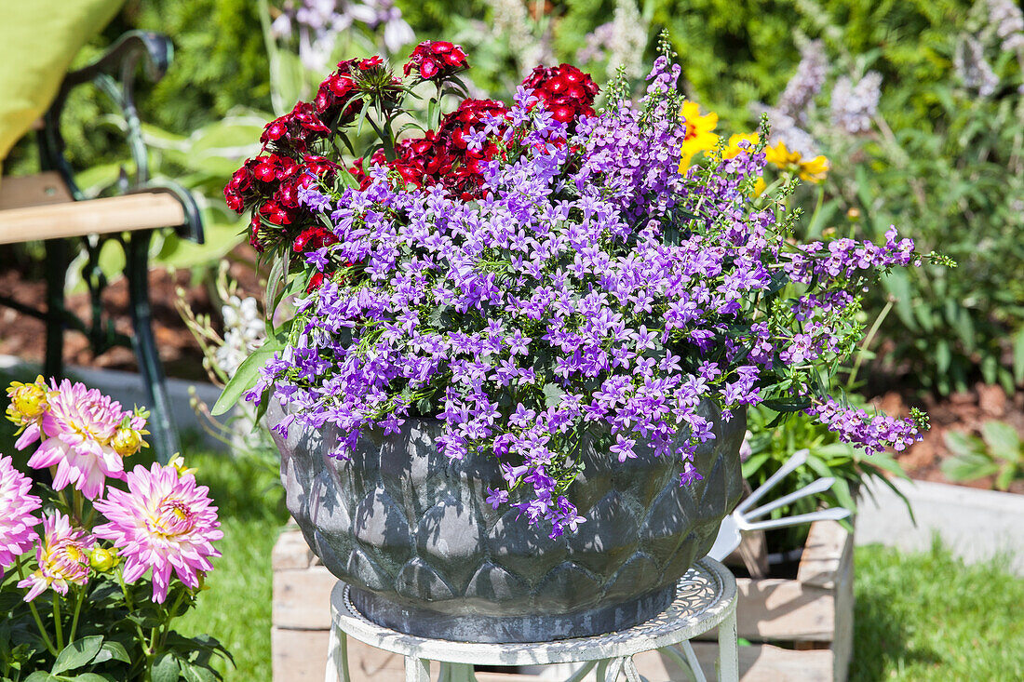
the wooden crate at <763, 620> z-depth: 1.48 metres.
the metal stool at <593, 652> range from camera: 1.14 metres.
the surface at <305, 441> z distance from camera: 1.15 metres.
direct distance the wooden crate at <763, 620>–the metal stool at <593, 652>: 0.39 metres.
